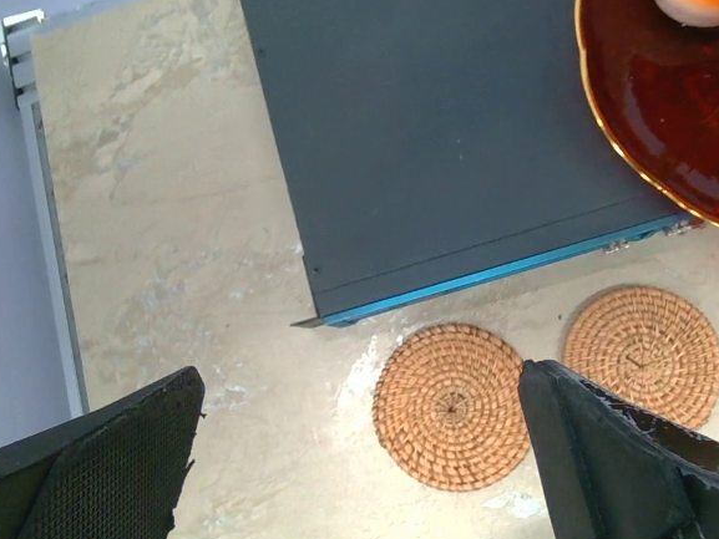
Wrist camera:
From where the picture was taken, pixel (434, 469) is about 13.4 inches away.
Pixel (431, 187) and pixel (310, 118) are 3.6 inches apart.
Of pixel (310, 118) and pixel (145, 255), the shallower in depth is pixel (310, 118).
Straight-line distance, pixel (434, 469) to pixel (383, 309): 4.4 inches.
